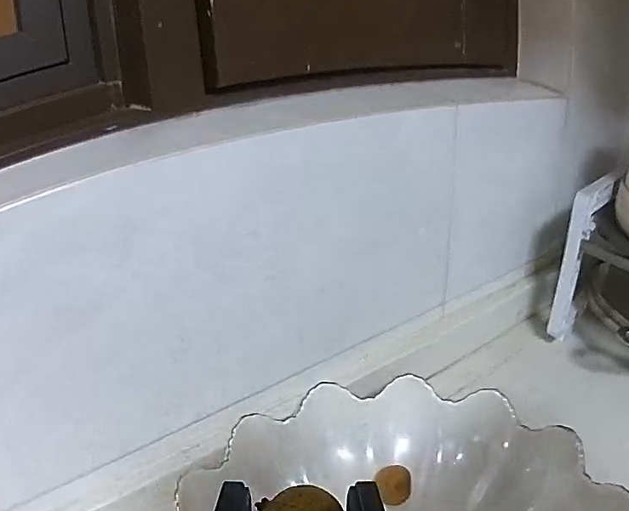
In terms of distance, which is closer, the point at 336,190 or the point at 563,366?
the point at 336,190

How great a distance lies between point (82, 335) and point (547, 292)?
0.497 meters

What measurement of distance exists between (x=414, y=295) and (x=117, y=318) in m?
0.253

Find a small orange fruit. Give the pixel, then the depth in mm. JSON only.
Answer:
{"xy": [396, 485], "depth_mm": 328}

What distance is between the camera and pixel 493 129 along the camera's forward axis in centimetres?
42.9

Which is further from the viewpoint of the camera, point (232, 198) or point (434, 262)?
point (434, 262)

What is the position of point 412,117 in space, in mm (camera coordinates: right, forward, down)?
(70, 369, -102)

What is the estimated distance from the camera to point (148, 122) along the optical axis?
321 millimetres

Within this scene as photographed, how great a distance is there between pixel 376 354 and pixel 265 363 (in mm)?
108

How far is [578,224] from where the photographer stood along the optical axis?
0.441m

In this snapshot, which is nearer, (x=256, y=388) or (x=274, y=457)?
(x=274, y=457)

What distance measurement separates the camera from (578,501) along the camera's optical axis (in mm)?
277

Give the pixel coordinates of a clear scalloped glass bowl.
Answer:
(560, 492)

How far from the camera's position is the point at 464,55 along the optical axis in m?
0.474

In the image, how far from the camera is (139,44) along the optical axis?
309mm

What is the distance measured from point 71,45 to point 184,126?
0.435 ft

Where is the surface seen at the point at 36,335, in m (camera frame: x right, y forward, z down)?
(-0.152, 0.255, 0.038)

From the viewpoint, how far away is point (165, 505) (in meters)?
0.329

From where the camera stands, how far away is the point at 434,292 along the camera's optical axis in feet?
1.501
